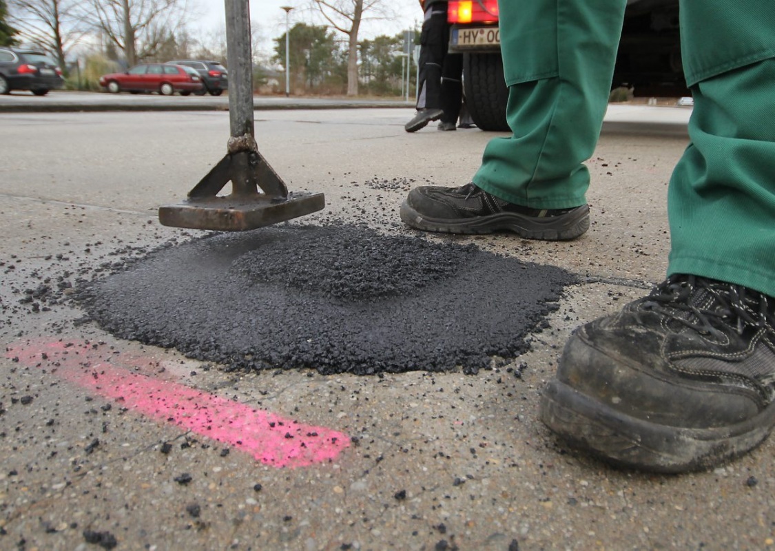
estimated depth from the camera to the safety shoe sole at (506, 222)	1.35 meters
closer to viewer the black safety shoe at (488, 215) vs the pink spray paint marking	the pink spray paint marking
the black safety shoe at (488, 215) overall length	0.29 meters
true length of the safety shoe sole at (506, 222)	0.29 meters
